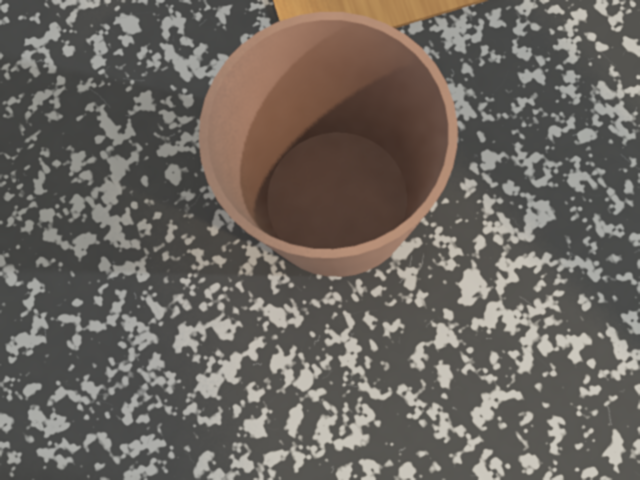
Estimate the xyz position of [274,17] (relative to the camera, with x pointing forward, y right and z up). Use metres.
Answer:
(0.579, -0.019, 0.092)

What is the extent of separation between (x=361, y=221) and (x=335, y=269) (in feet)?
0.144

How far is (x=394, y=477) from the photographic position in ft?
1.740

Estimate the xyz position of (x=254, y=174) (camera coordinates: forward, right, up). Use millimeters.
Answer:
(536, -25, 25)

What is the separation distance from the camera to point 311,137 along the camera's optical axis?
561mm

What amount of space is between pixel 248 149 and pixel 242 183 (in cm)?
1.5

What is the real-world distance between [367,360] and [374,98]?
0.332 feet

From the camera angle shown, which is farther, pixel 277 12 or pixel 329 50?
pixel 277 12

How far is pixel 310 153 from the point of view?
55.9 centimetres

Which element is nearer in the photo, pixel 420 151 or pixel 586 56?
pixel 420 151

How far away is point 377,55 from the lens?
498 mm

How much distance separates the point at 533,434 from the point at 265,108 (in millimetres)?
160

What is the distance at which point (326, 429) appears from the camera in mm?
536

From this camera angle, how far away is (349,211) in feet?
1.813

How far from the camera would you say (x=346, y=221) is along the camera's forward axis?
55.2cm

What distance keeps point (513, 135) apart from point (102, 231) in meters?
0.169

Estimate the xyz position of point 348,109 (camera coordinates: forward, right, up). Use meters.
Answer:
(0.542, 0.011, 0.051)

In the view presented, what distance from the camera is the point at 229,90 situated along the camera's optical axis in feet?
1.602

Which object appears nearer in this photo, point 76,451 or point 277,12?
point 76,451

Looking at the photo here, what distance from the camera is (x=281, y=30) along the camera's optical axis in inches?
19.06

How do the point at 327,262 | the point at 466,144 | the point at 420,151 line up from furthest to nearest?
the point at 466,144 > the point at 420,151 > the point at 327,262

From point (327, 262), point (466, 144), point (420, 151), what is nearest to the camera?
point (327, 262)

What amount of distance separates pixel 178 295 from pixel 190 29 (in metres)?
0.112
